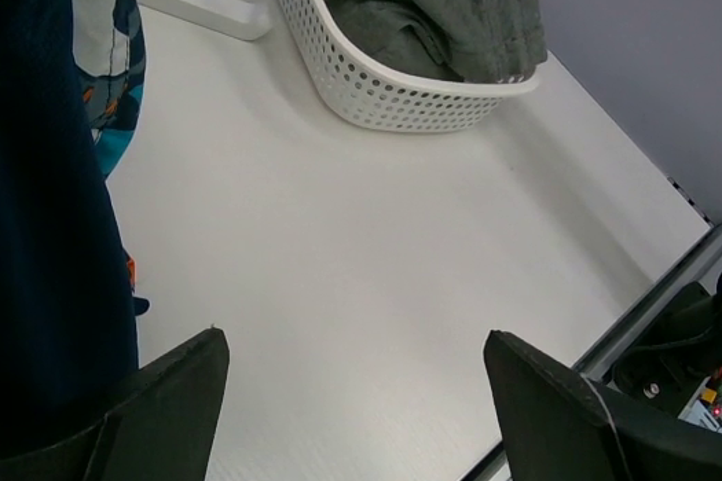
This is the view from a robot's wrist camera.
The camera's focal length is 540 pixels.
Q: Report the distance the dark garment at (x=439, y=11) lies ahead of the fingertips along the gripper's heading. (in meters) Just the number.
A: 0.362
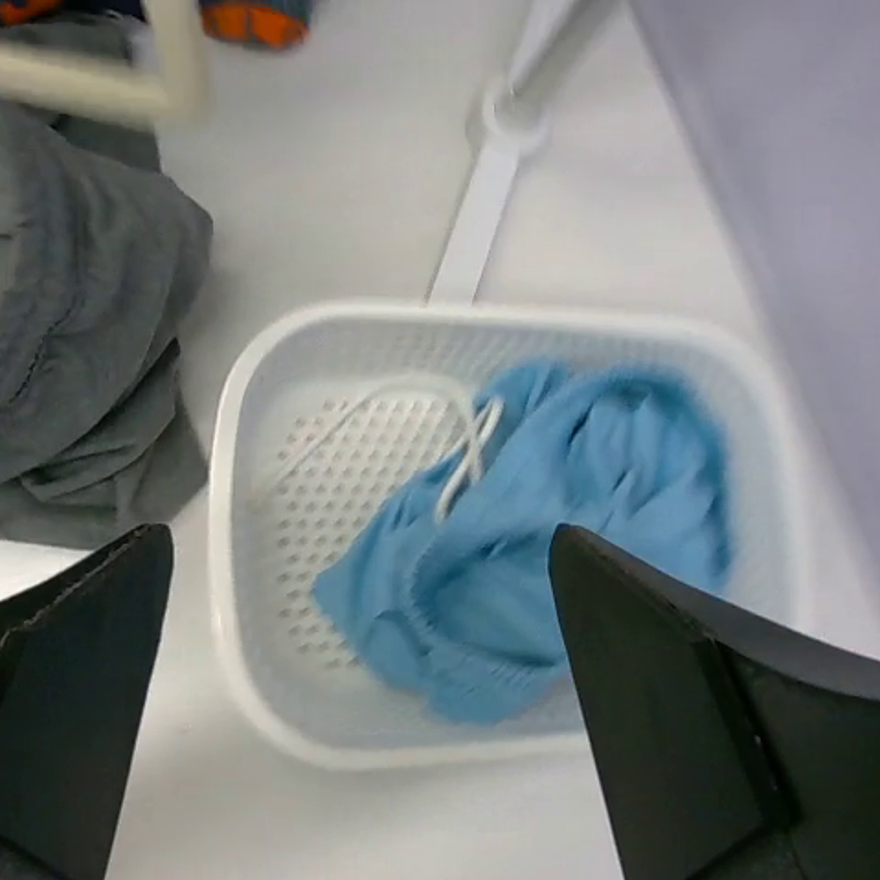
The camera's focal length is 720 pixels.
Q: Report the distance the basket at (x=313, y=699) lies ahead of the fingertips along the gripper's heading. (in meters) Just the number.
A: 0.076
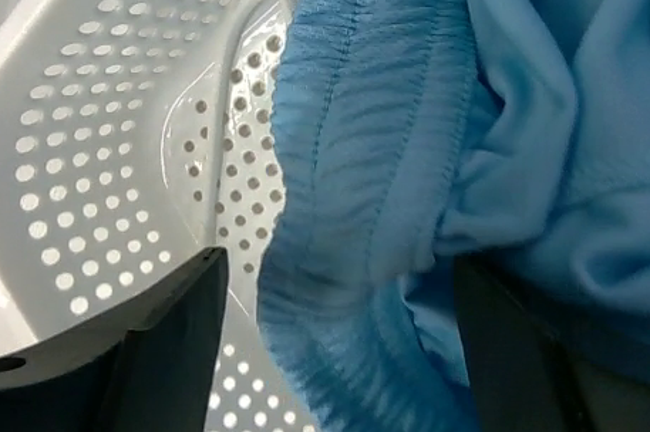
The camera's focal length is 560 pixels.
Q: Report the distance the basket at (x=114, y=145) lies ahead of the fingertips along the gripper's heading. (in meters) Just the number.
A: 0.093
